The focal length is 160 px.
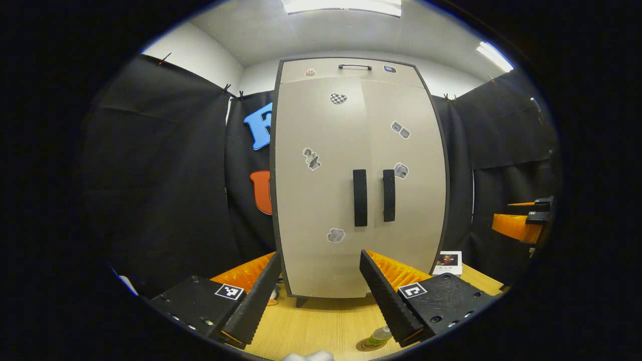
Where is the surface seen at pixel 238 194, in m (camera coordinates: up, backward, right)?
(-0.093, -1.009, -0.569)

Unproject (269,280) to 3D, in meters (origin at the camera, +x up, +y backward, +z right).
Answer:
(-0.084, -0.095, -0.039)

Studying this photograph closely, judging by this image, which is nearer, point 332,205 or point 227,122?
point 332,205

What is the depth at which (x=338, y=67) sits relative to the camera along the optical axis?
399 millimetres

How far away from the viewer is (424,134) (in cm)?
36.1

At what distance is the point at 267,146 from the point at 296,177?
759 millimetres

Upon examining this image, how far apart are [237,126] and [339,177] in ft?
3.313

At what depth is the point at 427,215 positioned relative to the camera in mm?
365

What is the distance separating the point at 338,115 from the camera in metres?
0.382

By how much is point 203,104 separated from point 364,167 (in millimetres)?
994

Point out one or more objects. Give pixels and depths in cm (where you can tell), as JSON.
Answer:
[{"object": "wooden worktop", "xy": [321, 326]}, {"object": "tall pale cabinet", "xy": [358, 180], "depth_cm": 36.4}, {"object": "small green bottle", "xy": [377, 337]}]

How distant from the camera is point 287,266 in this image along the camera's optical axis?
397 mm

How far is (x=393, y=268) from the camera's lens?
0.318 feet

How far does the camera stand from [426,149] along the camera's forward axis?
0.361 m

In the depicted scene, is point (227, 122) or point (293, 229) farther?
point (227, 122)

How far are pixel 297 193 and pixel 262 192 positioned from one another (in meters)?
0.717

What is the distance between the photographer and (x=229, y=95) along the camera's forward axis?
90.2cm

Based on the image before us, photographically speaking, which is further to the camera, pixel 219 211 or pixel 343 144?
pixel 219 211
